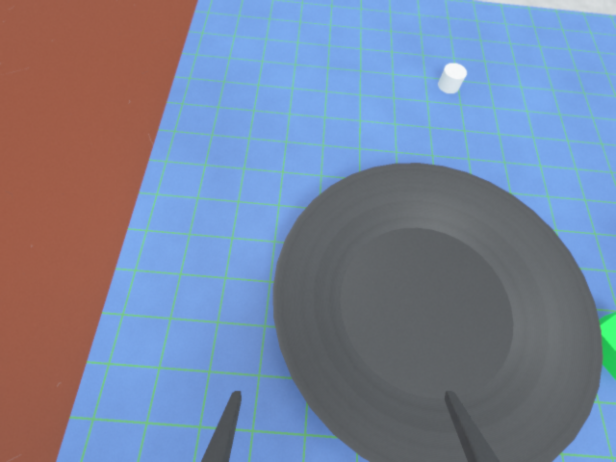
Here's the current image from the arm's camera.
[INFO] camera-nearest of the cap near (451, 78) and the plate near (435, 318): plate
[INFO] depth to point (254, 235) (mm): 260
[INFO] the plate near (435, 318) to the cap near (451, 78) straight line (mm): 193
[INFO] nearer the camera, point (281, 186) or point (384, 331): point (384, 331)
